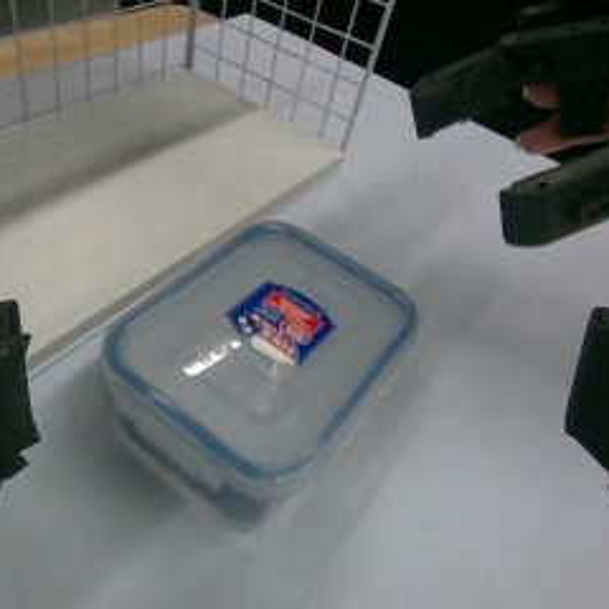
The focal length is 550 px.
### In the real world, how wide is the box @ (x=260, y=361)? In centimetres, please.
9.3 cm, roughly.

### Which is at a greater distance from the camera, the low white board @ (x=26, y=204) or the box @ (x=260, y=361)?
The low white board is further away.

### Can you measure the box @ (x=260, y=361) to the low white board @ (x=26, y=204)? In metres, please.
About 0.174 m apart.

